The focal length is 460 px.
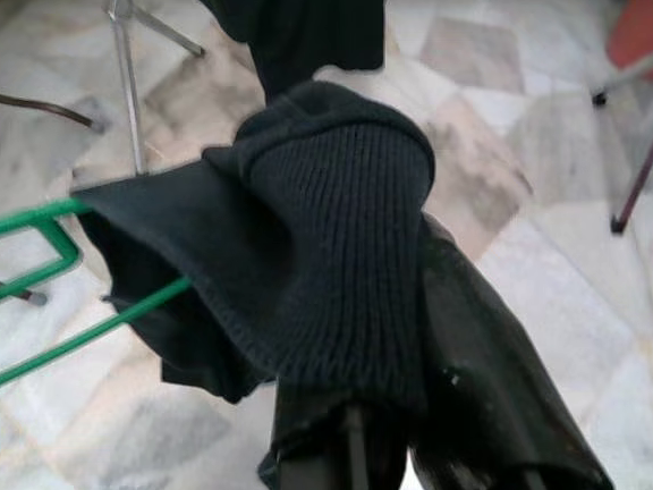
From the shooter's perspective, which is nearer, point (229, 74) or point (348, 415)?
point (348, 415)

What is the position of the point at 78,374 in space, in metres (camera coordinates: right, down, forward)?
(-0.469, 0.246, 0.866)

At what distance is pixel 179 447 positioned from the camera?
0.81 m

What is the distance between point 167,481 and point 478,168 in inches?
34.50

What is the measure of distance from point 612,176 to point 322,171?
3.728 ft

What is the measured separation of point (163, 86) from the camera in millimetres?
1170

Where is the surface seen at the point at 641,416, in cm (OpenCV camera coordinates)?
(54.1, 29.5, 78.3)

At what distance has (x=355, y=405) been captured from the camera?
0.07 meters

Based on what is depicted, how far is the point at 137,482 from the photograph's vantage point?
0.78 metres

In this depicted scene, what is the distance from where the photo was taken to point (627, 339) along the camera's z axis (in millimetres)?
843

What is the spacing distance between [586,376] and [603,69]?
794 mm

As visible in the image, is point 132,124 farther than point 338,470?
Yes

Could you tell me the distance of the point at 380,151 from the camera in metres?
0.07

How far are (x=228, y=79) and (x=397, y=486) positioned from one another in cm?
121.3

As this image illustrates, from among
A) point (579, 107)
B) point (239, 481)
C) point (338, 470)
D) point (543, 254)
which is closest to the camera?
point (338, 470)

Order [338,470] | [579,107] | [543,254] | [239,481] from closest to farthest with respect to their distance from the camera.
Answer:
[338,470] → [239,481] → [543,254] → [579,107]

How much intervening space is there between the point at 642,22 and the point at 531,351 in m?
1.28

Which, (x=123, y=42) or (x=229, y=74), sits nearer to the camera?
(x=123, y=42)

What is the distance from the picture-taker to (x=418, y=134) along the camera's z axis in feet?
0.26

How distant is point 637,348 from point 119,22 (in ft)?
3.76

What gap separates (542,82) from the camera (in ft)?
3.74

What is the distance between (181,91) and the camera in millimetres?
1158

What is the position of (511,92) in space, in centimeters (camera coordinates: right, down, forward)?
(45.9, -37.7, 112.8)
